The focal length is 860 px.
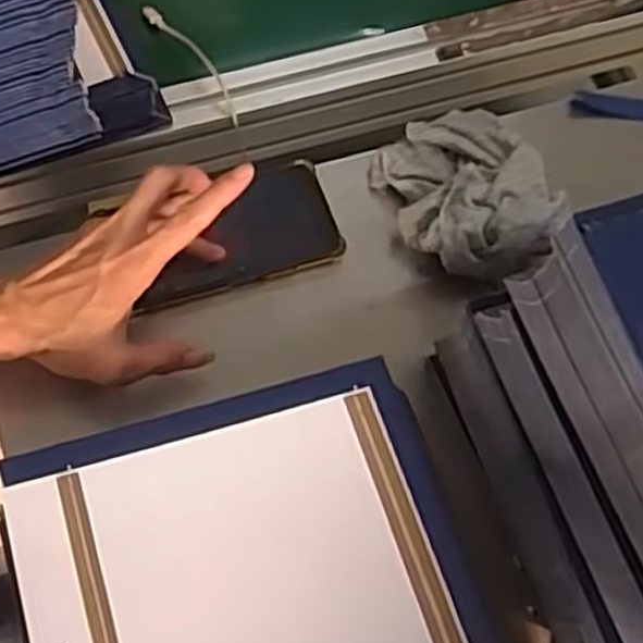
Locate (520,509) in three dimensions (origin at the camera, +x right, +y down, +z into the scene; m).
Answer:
(0.110, 0.108, 0.530)

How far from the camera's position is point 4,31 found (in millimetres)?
452

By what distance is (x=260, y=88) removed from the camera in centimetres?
67.6

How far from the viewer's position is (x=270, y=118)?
687 millimetres

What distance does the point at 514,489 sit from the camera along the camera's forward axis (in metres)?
0.529

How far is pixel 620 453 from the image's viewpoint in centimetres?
45.4

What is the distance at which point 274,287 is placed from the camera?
23.49 inches

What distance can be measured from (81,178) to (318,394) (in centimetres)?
31.8

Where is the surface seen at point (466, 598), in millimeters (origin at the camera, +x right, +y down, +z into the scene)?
(69, 138, 455)

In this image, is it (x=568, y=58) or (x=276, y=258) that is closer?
(x=276, y=258)

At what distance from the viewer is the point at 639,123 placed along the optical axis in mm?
695

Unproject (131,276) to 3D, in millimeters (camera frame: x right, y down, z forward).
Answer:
(-112, -26, 490)

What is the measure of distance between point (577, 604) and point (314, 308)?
0.234m

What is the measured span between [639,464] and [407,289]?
20.6cm

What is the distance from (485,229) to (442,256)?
0.114ft

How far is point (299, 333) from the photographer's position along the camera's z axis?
597 millimetres

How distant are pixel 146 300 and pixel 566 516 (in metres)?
0.282

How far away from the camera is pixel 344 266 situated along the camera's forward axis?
1.998 ft

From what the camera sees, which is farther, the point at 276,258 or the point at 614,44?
the point at 614,44

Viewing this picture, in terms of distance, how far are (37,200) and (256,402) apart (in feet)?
1.061
